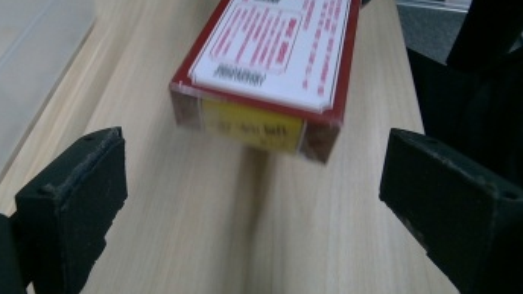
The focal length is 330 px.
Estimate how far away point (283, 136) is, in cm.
11.6
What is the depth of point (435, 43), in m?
1.165
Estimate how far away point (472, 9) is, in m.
0.410
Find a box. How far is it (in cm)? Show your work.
Position in the image: (259, 83)
Edge pixels: (198, 37), (350, 59)
Size in pixels = √((350 - 198)² + (59 - 37)²) = 154 px
Physical size ≈ 5.9 cm
Depth = focal length × physical size / size in pixels = 330 × 5.9 / 154 = 12.6 cm
